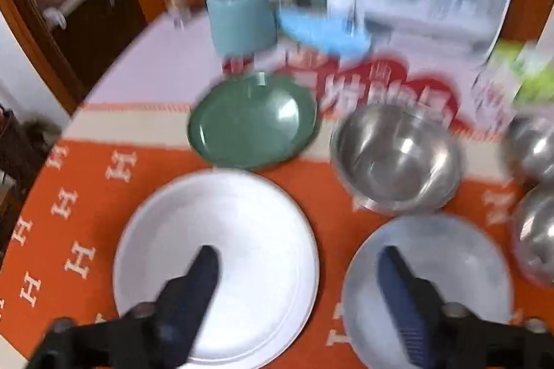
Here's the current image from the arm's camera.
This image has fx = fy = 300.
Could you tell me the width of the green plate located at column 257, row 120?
176 mm
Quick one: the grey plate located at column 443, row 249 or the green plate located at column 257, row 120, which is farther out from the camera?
the green plate
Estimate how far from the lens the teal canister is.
403 mm
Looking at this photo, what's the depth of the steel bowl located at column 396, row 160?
360 mm
